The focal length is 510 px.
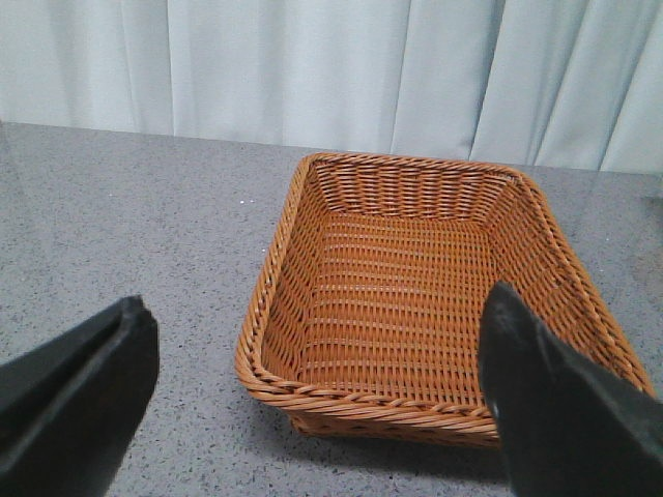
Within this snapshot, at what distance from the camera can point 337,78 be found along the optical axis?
68.5cm

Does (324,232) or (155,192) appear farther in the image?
(155,192)

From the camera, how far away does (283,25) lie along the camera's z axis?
2.143ft

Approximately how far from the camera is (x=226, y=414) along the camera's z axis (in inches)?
13.27

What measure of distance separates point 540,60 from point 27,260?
62.4cm

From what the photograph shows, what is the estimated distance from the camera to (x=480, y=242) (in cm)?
52.2

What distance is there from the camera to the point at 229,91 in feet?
2.28

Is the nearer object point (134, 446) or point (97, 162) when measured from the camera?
point (134, 446)

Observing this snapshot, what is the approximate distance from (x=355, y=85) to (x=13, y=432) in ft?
2.18

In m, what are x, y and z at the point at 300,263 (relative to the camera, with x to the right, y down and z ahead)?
(-0.026, 0.032, 0.424)

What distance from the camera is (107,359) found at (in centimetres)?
8.0

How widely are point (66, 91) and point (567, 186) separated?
2.282 ft

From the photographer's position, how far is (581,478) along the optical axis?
0.07 meters

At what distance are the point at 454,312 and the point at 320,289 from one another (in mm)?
114

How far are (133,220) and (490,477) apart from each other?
0.41 m

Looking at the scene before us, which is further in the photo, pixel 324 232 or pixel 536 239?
pixel 324 232

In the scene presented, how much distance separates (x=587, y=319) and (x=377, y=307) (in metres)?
0.16

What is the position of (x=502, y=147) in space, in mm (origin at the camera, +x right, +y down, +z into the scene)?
(240, -110, 719)

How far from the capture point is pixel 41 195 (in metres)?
0.57

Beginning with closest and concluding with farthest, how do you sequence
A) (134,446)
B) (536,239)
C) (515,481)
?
(515,481) < (134,446) < (536,239)

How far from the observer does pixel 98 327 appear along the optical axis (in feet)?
0.27

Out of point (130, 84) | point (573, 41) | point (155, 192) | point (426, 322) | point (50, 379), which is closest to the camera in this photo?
point (50, 379)

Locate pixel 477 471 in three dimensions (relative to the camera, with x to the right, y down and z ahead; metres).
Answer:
(0.089, 0.151, 0.314)
